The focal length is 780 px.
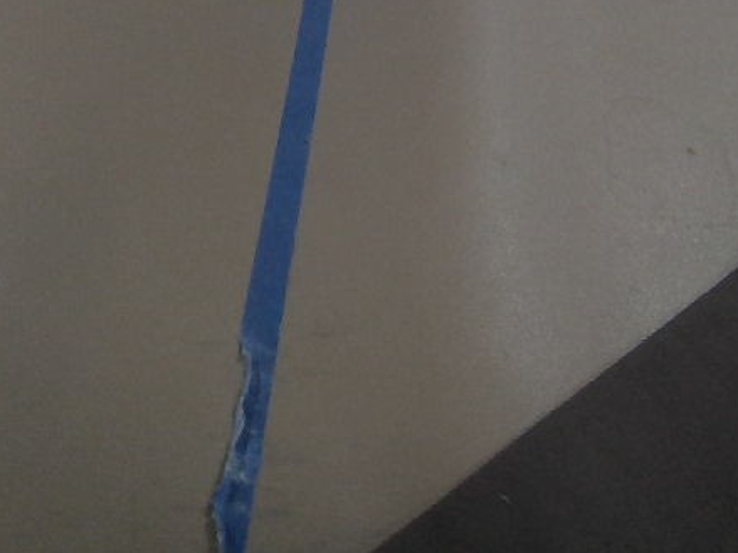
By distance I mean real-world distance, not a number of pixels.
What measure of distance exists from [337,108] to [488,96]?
4.9 centimetres

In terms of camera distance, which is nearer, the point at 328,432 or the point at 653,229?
the point at 328,432

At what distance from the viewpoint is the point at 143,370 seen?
0.191 meters

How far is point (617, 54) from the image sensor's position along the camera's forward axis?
0.872ft

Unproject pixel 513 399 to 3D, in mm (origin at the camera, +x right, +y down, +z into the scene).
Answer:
(36, 30, 197)

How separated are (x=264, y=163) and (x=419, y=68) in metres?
0.064

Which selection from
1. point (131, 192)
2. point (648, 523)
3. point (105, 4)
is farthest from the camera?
point (105, 4)

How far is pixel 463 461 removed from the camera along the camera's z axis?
0.616 feet

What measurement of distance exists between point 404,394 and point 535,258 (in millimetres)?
56

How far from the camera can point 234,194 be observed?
221 mm

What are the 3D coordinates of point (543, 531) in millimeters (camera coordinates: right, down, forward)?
(39, 58, 181)

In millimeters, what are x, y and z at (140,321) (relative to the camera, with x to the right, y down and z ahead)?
(-58, 12, 198)

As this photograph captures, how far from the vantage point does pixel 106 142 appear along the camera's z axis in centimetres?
22.6

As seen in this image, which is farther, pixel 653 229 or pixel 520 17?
pixel 520 17

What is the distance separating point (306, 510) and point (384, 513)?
0.017 meters

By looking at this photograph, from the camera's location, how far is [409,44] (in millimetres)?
259

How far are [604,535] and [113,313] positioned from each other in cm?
12.9

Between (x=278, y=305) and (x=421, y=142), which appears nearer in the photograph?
(x=278, y=305)

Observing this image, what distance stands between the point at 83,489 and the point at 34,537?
0.014 metres

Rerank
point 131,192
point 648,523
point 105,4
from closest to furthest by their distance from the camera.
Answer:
1. point 648,523
2. point 131,192
3. point 105,4

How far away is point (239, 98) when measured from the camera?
240 millimetres

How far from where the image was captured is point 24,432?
0.180 m

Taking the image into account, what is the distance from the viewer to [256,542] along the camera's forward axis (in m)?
0.174
